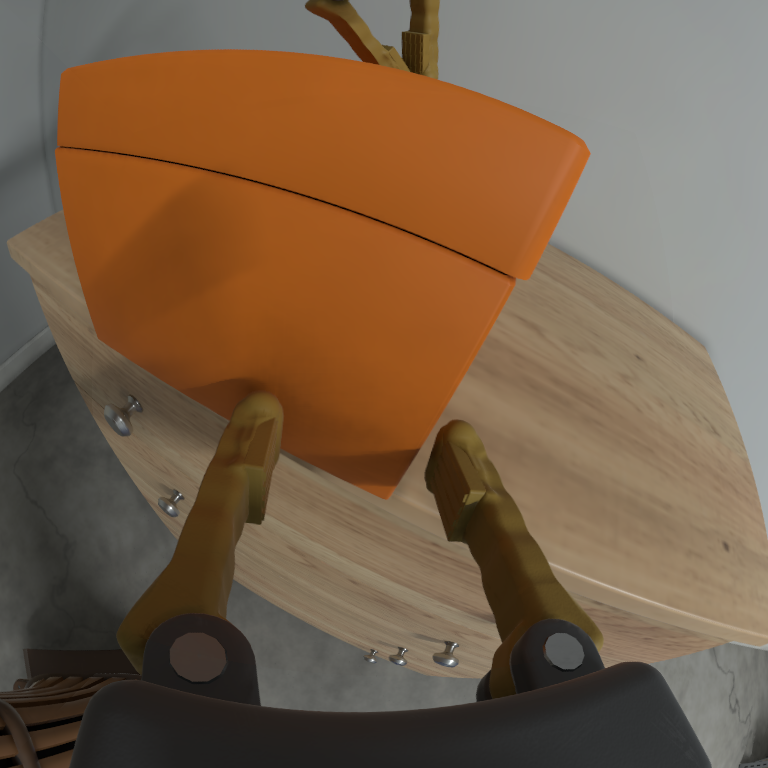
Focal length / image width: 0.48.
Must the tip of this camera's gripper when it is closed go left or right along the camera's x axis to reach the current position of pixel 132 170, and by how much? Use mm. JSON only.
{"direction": "left", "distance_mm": 74}

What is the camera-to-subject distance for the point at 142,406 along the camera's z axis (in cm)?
28.0

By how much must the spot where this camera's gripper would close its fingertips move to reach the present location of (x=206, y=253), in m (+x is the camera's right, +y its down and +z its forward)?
(-0.046, -0.063, -0.030)

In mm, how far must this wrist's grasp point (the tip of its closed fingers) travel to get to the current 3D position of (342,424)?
9

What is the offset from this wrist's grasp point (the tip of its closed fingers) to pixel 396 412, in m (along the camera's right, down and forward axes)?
(0.014, -0.013, -0.014)

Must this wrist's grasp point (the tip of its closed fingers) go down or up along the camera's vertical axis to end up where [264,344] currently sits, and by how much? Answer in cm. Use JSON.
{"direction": "up", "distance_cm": 3.5}

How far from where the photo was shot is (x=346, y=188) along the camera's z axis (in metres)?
0.079

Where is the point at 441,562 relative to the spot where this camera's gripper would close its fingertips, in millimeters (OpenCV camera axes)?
(47, 96, 90)

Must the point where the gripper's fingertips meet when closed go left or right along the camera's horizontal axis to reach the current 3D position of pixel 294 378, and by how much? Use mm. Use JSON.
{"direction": "left", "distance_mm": 22}

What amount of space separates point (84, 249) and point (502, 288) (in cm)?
17.8

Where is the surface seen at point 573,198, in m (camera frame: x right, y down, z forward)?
(0.256, -0.251, 0.414)

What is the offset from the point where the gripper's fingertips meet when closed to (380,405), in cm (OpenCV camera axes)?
(0.8, -1.5, -1.4)

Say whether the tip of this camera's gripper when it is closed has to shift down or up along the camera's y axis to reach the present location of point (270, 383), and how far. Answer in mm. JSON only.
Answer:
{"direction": "up", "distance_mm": 22}

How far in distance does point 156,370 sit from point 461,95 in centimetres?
17.7

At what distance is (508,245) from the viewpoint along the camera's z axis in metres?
0.075

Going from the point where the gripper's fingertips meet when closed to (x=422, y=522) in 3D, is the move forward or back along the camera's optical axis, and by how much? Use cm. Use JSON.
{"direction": "forward", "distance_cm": 3.8}

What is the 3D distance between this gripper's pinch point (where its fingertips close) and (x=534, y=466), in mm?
115

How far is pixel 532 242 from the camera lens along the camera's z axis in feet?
0.239

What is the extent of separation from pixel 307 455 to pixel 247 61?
0.483 feet

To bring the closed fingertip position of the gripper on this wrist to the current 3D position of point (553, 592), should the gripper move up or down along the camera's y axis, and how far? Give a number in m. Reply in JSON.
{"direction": "down", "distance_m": 0.026}
